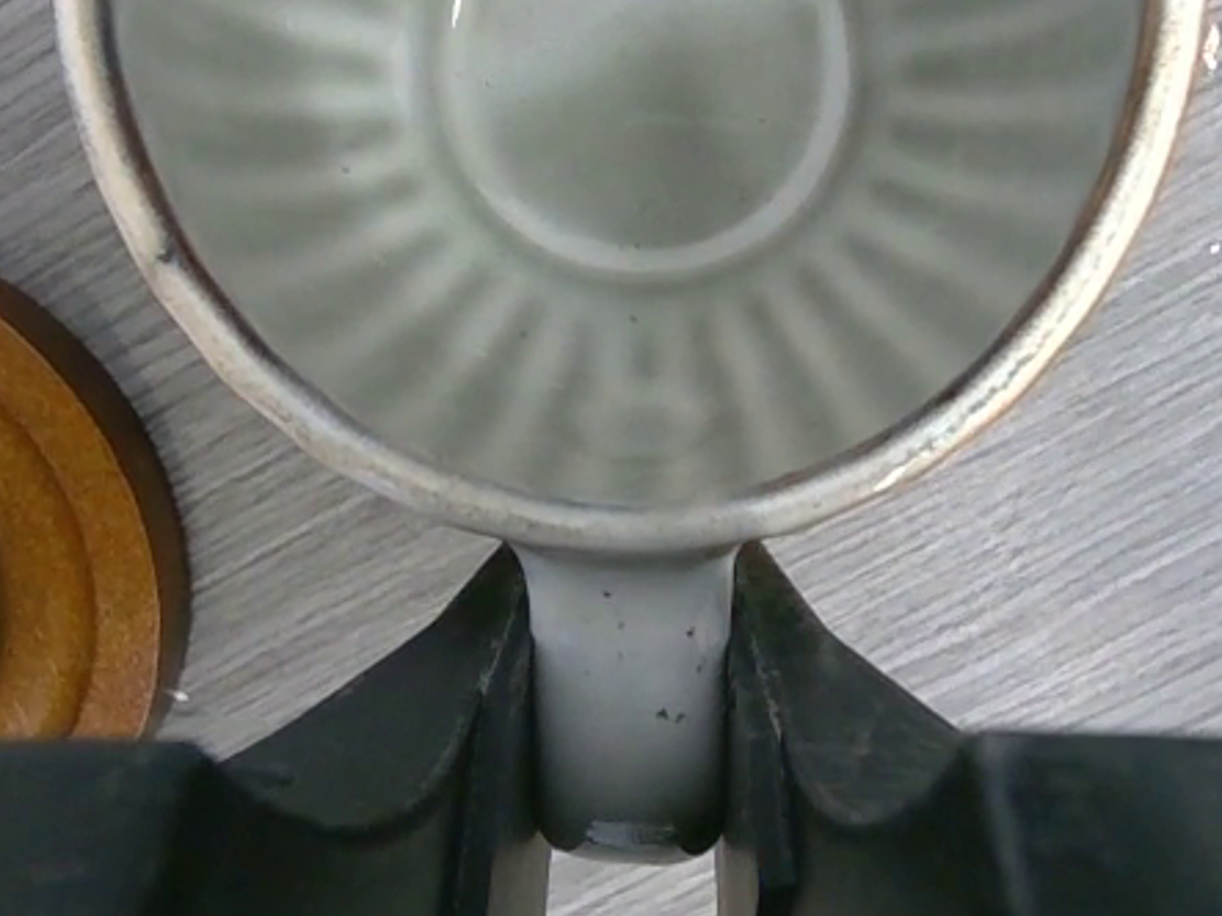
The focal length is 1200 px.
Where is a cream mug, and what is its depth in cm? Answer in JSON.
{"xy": [627, 62], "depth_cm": 15.0}
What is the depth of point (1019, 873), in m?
0.038
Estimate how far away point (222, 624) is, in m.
0.189
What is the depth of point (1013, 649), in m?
0.188
